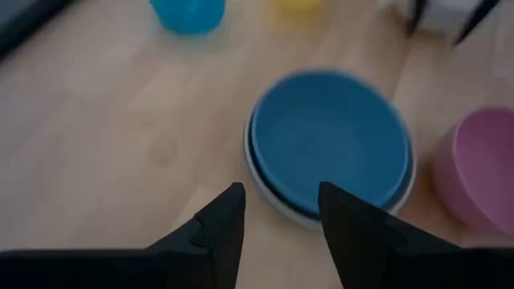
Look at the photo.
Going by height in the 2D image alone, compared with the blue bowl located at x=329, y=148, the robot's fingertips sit lower.
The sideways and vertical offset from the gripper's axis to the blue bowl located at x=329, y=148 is 2.8 in right and 1.9 in down.
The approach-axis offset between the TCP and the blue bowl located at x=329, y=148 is 7.4 in.
